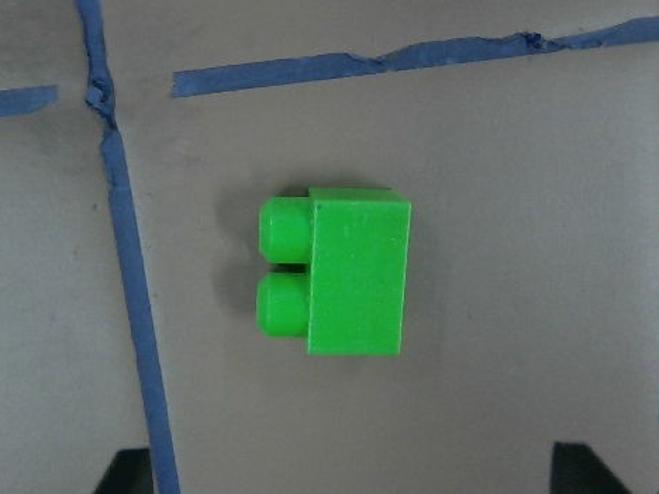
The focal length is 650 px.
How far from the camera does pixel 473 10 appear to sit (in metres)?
0.267

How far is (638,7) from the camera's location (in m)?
0.274

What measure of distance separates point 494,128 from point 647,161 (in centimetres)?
7.0

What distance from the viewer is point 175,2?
0.253 m

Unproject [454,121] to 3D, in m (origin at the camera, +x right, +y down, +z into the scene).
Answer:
(0.052, -0.053, 0.277)

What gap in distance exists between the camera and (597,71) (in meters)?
0.279

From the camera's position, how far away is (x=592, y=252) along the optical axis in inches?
11.77

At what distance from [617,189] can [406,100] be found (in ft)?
0.337

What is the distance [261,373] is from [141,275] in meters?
0.070

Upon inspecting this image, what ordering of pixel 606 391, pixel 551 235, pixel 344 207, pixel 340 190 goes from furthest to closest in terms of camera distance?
pixel 606 391, pixel 551 235, pixel 340 190, pixel 344 207

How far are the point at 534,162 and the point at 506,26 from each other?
5.9cm

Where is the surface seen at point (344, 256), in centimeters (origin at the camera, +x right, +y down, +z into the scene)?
(0.6, 0.4, 25.1)

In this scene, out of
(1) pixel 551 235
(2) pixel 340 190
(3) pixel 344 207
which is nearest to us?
(3) pixel 344 207

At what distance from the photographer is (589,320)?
0.307 meters

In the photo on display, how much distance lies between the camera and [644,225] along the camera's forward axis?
11.76 inches

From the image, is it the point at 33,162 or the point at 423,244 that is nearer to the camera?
the point at 33,162

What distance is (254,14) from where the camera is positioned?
0.845ft

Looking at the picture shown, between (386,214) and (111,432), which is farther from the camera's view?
(111,432)

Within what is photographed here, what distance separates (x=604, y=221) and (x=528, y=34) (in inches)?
3.53

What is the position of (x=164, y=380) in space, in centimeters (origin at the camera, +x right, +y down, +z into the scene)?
(-7.4, 6.0, 29.3)

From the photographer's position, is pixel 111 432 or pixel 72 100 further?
pixel 111 432

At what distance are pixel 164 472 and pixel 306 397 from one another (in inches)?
2.95

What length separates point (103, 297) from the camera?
0.280 m
